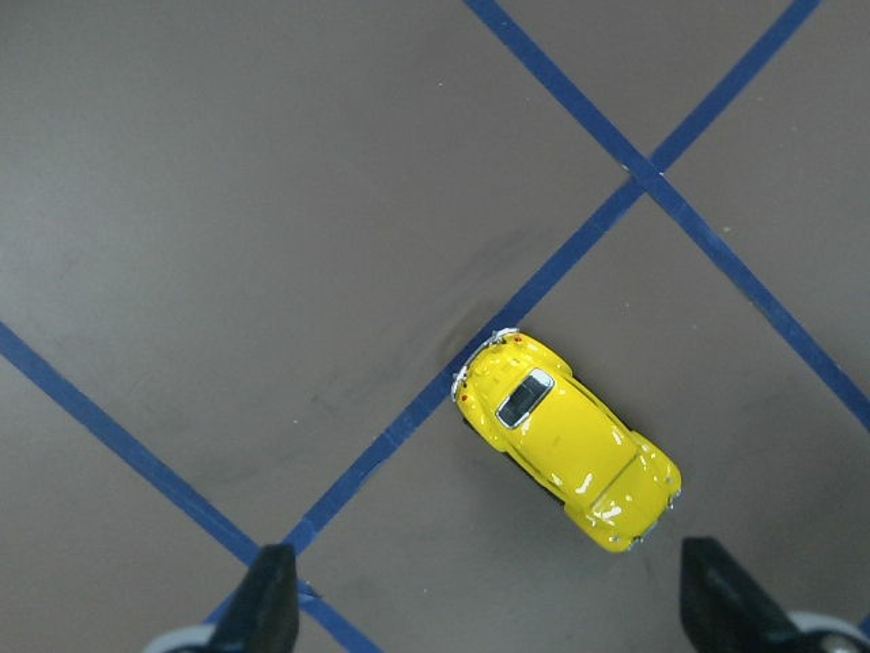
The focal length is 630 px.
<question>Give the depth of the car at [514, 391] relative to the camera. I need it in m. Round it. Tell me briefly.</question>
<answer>Looking through the camera, the car at [514, 391] is about 0.25 m away.</answer>
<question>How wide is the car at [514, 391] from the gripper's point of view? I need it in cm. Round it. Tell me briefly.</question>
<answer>The width of the car at [514, 391] is 4 cm.</answer>
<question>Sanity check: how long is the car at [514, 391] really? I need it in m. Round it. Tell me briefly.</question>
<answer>Judging from the image, the car at [514, 391] is about 0.10 m long.</answer>
